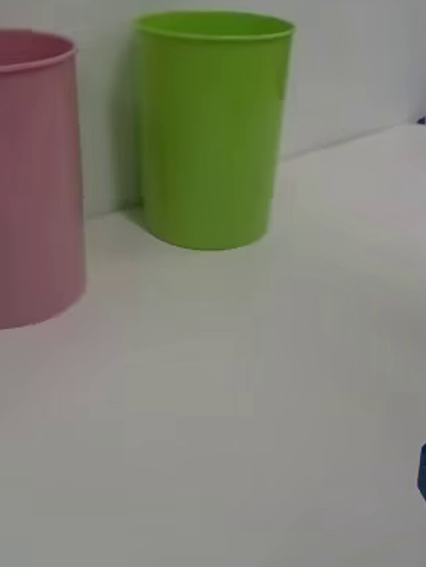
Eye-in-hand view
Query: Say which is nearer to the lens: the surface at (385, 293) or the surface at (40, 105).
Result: surface at (40, 105)
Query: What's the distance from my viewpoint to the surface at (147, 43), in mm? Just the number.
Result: 573
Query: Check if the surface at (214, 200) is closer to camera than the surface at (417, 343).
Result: No
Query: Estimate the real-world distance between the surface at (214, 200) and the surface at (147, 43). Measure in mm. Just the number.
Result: 166
